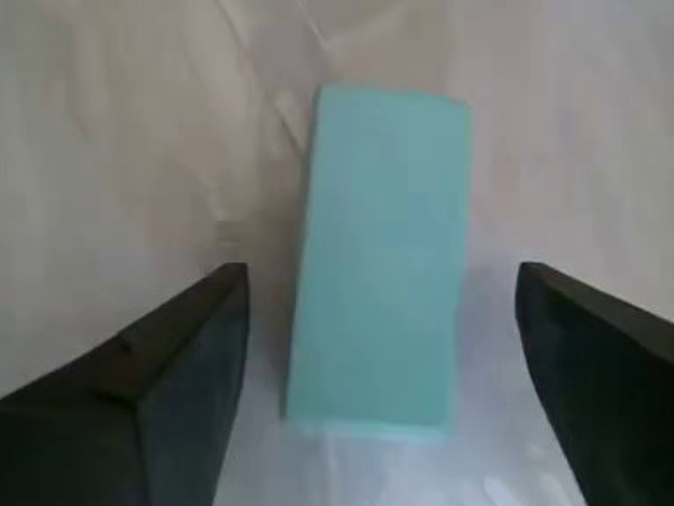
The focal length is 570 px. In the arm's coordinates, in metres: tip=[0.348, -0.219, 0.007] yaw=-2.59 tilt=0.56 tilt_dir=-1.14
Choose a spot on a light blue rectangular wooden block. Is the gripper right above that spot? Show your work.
Light blue rectangular wooden block: pixel (380, 254)
Where the gripper would land: (377, 295)
Gap right in the picture ≈ -0.002 m
Gap up in the picture ≈ 0.007 m
Picture right, in the arm's axes = (cos(yaw), sin(yaw)) = (cos(-2.59), sin(-2.59)) = (-0.852, -0.524)
Picture up, in the arm's axes = (-sin(yaw), cos(yaw)) = (0.524, -0.852)
Move = gap right × picture right + gap up × picture up = -0.002 × (-0.852, -0.524) + 0.007 × (0.524, -0.852) = (0.005, -0.005) m
New position = tip + move = (0.348, -0.219) + (0.005, -0.005) = (0.353, -0.224) m
Distance to move = √(0.005² + (-0.005)²) = 0.007 m
Lined up (within 0.02 m)? 0.007 < 0.02, so yes
